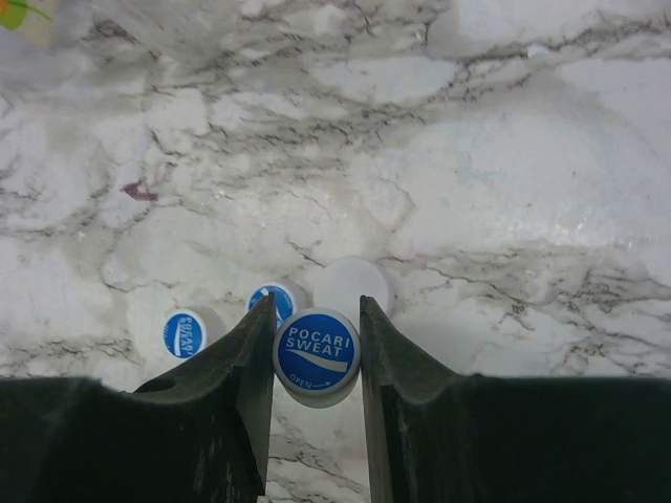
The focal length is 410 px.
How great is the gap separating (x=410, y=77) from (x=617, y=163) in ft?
0.348

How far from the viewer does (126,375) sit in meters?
0.249

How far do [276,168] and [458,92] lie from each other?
103 millimetres

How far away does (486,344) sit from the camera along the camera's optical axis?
7.75 inches

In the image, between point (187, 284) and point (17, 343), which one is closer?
point (187, 284)

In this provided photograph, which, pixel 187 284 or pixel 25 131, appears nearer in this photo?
pixel 187 284

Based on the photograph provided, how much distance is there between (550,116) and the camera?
19.3 centimetres

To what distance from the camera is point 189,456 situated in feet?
0.207

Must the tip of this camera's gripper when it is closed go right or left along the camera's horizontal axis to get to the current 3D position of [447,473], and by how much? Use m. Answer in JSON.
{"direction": "right", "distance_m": 0.019}

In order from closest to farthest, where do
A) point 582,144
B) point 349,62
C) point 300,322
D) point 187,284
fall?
point 300,322 → point 582,144 → point 349,62 → point 187,284

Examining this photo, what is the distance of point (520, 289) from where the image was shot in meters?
0.194

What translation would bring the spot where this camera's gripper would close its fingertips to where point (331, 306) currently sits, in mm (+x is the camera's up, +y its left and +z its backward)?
(-7, -2, -57)

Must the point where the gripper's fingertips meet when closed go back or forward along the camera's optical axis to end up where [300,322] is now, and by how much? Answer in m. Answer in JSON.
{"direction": "back", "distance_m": 0.021}

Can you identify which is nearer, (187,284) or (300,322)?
(300,322)

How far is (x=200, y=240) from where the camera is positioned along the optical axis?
0.783 ft

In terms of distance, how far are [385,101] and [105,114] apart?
0.180m

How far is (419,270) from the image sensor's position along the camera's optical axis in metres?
0.206

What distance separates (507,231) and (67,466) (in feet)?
0.630

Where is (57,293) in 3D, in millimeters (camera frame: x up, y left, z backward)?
(-26, 184, -265)

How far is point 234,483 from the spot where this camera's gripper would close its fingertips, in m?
0.071

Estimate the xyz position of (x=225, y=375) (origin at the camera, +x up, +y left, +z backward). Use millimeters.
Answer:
(-25, 23, -83)

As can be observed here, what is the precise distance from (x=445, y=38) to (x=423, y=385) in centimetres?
19.2

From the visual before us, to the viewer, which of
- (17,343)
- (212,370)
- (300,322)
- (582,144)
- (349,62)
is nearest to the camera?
(212,370)

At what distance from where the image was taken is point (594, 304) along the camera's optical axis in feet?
0.608

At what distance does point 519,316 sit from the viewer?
193 mm

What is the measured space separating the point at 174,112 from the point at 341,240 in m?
0.131

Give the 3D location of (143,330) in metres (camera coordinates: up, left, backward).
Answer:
(-0.046, 0.118, -0.247)
